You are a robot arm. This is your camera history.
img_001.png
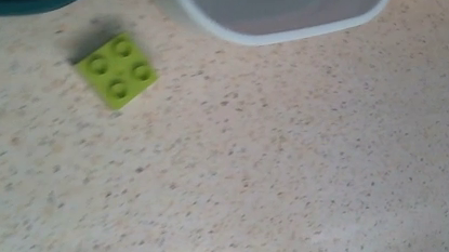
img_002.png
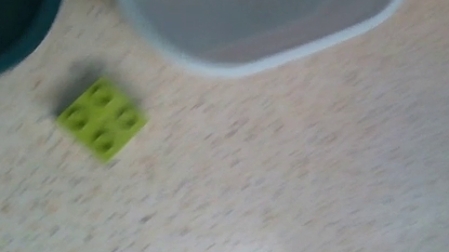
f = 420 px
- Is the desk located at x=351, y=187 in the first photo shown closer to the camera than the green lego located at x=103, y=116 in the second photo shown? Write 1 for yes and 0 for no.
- 0
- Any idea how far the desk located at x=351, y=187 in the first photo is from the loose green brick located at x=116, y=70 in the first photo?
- approximately 21.3 cm
